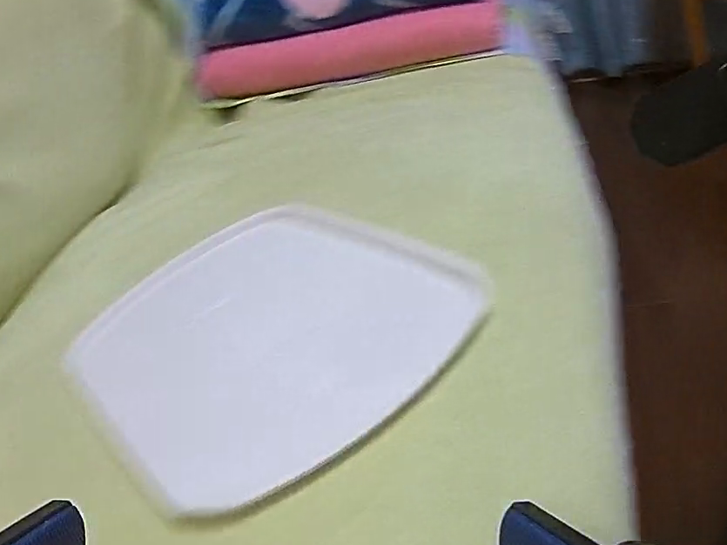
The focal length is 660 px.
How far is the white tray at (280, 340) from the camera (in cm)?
43.2
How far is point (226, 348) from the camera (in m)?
0.436
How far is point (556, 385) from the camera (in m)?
0.326
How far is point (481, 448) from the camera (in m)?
0.305
